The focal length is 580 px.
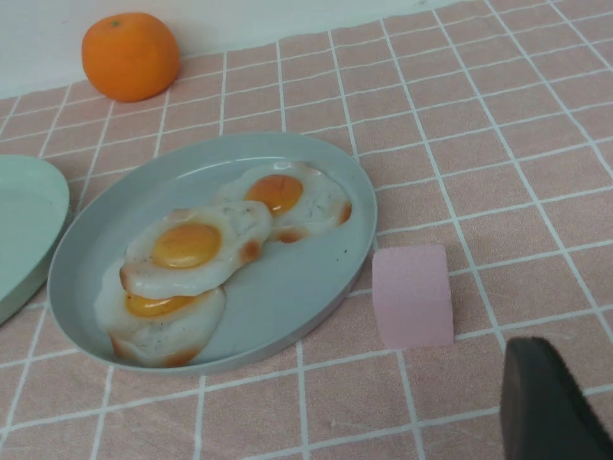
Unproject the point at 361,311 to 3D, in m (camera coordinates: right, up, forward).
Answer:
(0.028, -0.042, 0.293)

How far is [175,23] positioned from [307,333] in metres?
0.359

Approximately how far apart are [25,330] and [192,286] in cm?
10.4

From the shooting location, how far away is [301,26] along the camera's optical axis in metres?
0.538

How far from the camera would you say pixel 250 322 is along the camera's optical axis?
0.302 meters

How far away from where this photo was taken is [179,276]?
12.24 inches

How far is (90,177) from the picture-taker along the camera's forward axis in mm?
437

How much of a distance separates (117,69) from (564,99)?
0.338m

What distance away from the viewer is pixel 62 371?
1.014ft

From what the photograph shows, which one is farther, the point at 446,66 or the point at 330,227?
the point at 446,66

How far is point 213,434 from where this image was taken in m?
0.263

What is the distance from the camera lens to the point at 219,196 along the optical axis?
376mm

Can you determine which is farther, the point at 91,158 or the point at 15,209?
the point at 91,158

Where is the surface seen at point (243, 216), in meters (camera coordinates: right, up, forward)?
(-0.036, 0.008, 0.342)

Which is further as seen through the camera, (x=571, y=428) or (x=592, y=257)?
(x=592, y=257)

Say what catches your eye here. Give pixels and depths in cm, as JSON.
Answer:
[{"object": "pink block", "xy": [414, 295], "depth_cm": 24.8}, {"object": "grey-blue plate", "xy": [294, 307], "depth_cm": 30.2}]

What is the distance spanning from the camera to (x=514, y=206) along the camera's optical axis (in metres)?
0.323

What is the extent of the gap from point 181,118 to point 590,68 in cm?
31.2
